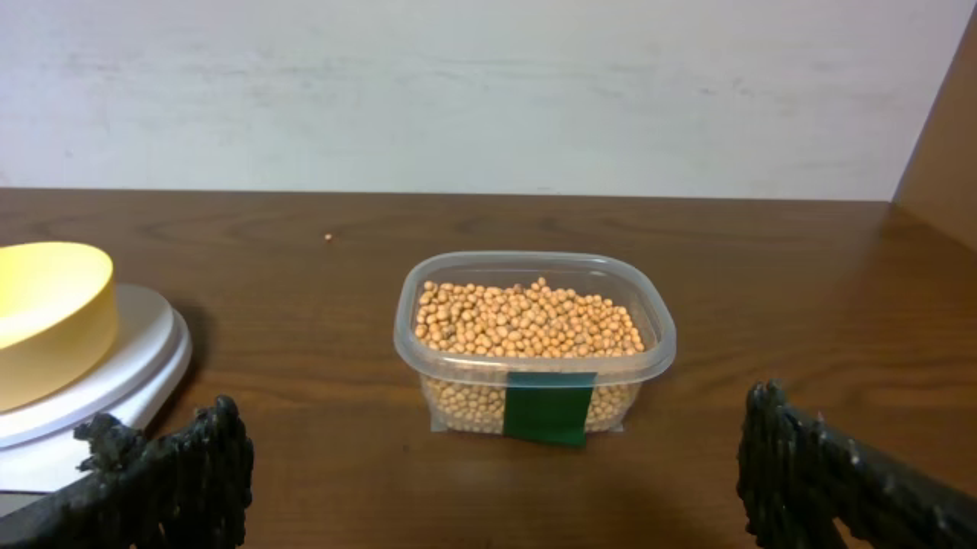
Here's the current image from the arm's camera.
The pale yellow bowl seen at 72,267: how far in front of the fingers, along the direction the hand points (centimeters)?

21.4cm

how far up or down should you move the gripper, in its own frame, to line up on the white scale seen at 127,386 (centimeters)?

10.5cm down

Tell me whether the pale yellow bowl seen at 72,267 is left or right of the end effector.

left

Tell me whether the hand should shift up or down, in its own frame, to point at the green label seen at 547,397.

down

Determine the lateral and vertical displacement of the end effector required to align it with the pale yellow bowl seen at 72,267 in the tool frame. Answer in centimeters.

26.6cm to the left and 5.7cm down

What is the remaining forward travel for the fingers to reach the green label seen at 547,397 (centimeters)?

13.9cm

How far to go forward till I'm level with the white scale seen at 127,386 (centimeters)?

15.4cm

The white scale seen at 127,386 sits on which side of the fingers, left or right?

left

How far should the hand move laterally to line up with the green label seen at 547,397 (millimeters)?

33mm to the right

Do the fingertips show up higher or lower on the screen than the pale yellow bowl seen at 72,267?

lower

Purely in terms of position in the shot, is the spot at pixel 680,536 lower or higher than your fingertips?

lower

